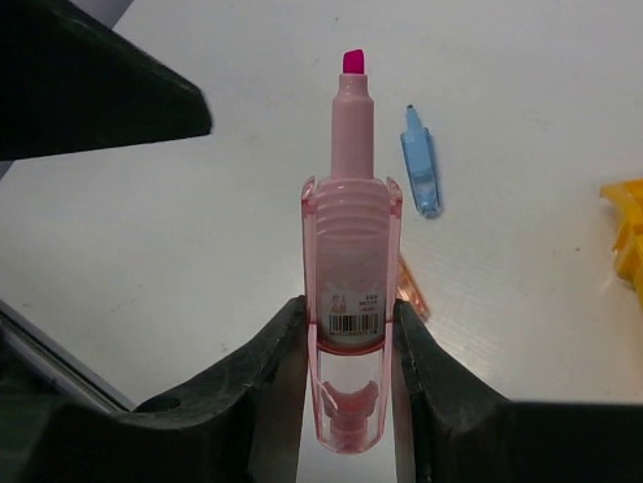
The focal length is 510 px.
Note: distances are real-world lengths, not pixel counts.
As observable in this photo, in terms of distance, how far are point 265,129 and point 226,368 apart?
45.6cm

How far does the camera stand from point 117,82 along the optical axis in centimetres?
14.0

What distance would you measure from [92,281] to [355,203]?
473mm

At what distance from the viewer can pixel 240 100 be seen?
0.556 meters

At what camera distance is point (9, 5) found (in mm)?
133

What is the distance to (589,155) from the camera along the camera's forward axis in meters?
0.400

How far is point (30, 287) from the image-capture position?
562mm

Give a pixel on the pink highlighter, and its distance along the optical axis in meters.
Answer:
(351, 135), 0.128 meters

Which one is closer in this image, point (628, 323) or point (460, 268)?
point (628, 323)

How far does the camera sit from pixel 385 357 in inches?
5.70

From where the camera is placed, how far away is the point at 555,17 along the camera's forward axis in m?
0.458

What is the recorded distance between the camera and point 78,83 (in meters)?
0.142

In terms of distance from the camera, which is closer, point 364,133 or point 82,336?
point 364,133

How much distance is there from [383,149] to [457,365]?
15.52 inches

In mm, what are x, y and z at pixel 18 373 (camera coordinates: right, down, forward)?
(-289, 127, 511)

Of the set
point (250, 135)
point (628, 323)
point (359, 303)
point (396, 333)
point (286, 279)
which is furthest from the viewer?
point (250, 135)

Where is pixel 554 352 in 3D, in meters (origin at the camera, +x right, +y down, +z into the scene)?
(0.170, 0.081, 0.357)

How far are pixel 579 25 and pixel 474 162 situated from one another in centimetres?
16.7
